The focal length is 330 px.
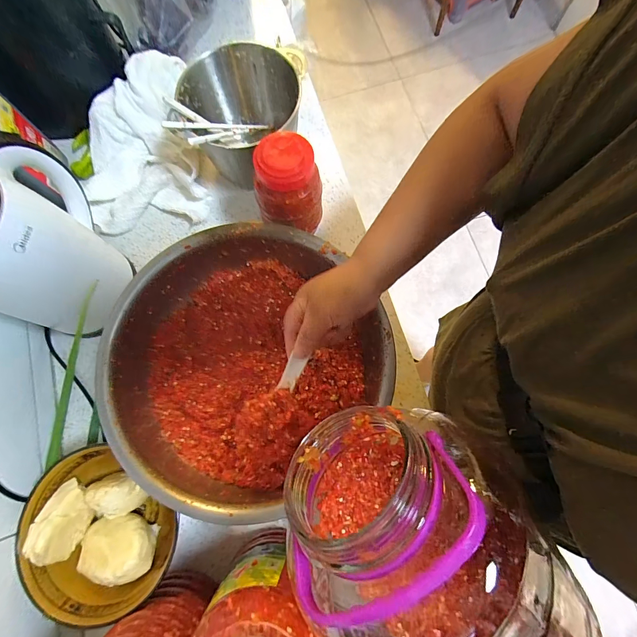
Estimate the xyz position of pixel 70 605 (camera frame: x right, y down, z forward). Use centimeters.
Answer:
(-29.8, 34.5, 37.4)

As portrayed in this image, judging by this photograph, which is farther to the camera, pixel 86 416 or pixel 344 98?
pixel 344 98

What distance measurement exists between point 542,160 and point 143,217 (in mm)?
586

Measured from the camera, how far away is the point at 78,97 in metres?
0.607

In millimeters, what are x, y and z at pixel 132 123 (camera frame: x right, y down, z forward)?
(-325, -338, 592)

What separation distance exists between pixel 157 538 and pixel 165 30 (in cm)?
84.8

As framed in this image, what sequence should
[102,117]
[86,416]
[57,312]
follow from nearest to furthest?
[57,312] < [86,416] < [102,117]

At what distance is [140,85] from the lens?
587 mm

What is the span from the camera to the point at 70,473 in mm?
423

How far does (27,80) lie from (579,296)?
82.6 centimetres

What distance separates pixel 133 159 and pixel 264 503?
0.608 metres

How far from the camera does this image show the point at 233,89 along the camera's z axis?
0.575m

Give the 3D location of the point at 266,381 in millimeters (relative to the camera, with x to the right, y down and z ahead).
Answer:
(-77, 94, 482)

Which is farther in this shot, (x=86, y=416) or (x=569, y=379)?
(x=86, y=416)

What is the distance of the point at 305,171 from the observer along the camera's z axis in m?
0.445

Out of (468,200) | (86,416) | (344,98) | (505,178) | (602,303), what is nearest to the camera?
(602,303)

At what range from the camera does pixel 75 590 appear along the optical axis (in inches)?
15.06

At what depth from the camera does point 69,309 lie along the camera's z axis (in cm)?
47.0

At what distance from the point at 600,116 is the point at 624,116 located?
0.017 metres

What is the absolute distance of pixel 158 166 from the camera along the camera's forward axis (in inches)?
23.27

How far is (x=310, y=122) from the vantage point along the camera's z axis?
25.34 inches

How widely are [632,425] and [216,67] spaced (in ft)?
2.154

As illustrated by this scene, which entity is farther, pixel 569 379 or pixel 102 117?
pixel 102 117
